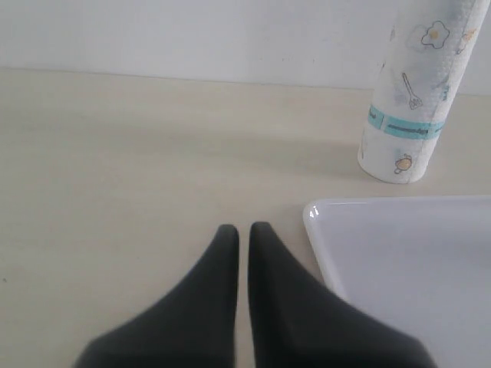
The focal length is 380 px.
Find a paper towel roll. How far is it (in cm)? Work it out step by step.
Location: (433, 34)
Endpoints: (381, 69), (454, 96)
Span in the image = √((454 - 381)² + (96 - 69)²) = 78 px
True span ≈ 7.9 cm
Depth = focal length · true span / span in the image = 380 · 7.9 / 78 = 38.5 cm
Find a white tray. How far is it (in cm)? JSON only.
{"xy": [408, 260], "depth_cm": 33.5}
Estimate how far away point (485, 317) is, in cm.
29.2
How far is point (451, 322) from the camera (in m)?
0.287
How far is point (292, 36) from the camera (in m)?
0.619
